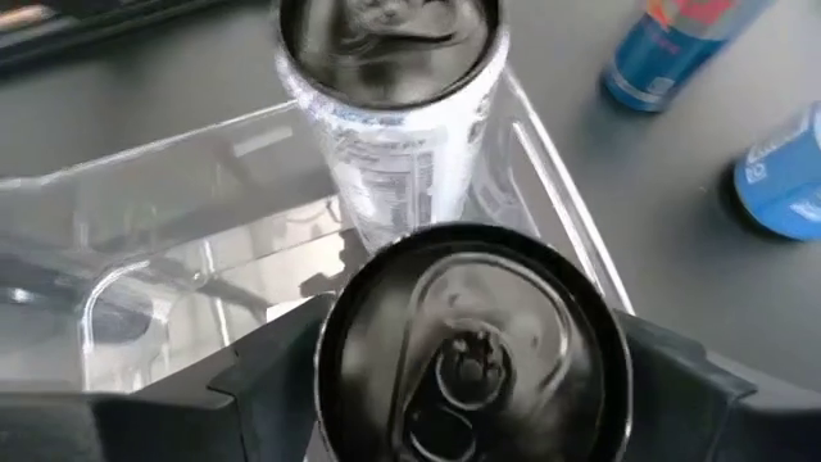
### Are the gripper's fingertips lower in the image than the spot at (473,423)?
no

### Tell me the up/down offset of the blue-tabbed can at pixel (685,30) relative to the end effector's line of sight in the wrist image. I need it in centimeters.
7.9 up

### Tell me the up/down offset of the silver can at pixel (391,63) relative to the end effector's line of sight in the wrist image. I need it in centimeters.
5.9 up

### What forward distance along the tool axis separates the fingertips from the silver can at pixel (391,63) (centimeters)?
0.5

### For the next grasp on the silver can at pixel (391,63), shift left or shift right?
left

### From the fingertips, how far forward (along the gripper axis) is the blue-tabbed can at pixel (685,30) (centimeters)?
12.9

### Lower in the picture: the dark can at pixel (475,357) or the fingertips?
the dark can at pixel (475,357)

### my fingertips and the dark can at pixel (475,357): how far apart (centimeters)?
3.4

